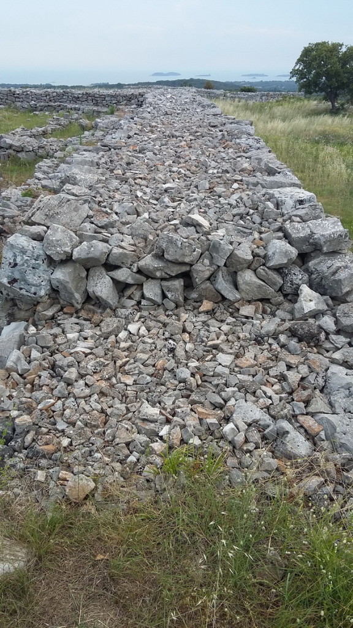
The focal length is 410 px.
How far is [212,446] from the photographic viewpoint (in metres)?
3.27

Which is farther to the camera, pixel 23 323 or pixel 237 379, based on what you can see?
pixel 23 323

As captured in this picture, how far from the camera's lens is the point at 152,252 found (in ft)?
16.6

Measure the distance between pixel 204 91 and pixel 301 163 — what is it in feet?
82.9

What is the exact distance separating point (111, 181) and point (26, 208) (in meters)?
1.65

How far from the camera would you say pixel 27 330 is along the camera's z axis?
4668mm

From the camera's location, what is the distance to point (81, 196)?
6.26 meters

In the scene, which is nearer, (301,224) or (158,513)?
(158,513)

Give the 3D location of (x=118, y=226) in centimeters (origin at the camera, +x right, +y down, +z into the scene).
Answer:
(-82, -123, 571)

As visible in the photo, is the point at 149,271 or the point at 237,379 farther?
the point at 149,271

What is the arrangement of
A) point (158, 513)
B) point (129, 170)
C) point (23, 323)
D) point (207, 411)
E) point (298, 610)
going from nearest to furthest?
point (298, 610) < point (158, 513) < point (207, 411) < point (23, 323) < point (129, 170)

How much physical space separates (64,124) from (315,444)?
18.1m

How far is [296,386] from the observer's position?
387cm

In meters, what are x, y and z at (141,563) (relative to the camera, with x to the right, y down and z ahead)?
(-0.23, 1.61, 2.61)

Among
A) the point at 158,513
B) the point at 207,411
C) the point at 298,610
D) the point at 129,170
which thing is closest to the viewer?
the point at 298,610

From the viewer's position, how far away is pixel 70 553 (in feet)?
8.94

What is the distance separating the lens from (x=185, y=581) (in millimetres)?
2502

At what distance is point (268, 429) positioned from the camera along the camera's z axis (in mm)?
3398

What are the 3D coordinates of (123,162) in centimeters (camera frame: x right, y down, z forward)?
(-116, -331, 888)

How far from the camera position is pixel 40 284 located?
188 inches

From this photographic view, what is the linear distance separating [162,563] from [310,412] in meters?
1.79

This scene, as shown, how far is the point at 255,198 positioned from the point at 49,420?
15.2 ft

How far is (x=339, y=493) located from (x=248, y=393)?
44.5 inches
